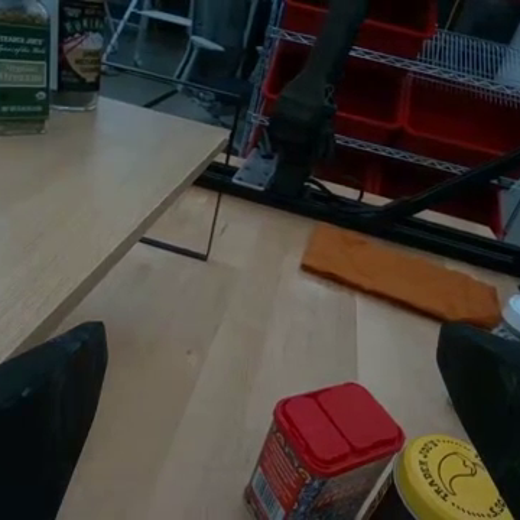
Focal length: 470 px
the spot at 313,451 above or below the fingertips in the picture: below
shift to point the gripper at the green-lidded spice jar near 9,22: left 0.158 meters, then up 0.101 meters
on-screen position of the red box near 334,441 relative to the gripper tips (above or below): below
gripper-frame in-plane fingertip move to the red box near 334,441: right 0.041 meters, then down 0.111 meters
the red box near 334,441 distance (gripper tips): 0.153 meters
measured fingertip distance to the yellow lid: 0.138 meters
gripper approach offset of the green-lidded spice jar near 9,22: 0.243 meters
